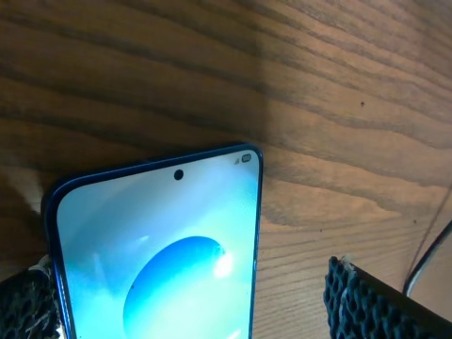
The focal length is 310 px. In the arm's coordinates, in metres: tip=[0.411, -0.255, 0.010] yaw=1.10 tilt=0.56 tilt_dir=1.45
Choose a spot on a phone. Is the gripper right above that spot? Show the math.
Phone: at (151, 221)
Going straight down, the gripper lands at: (176, 258)
Error right in the image ≈ -0.009 m
Error up in the image ≈ 0.016 m
Image right, in the arm's axes = (cos(yaw), sin(yaw)) = (cos(1.10), sin(1.10)) = (0.454, 0.891)
Image up, in the arm's axes = (-sin(yaw), cos(yaw)) = (-0.891, 0.454)
Move = error right × image right + error up × image up = -0.009 × (0.454, 0.891) + 0.016 × (-0.891, 0.454) = (-0.018, -0.001) m
Goal = tip + move = (0.411, -0.255) + (-0.018, -0.001) = (0.393, -0.256) m
Distance to move = √((-0.018)² + (-0.001)²) = 0.018 m
Lined up (within 0.02 m)? 0.018 < 0.02, so yes
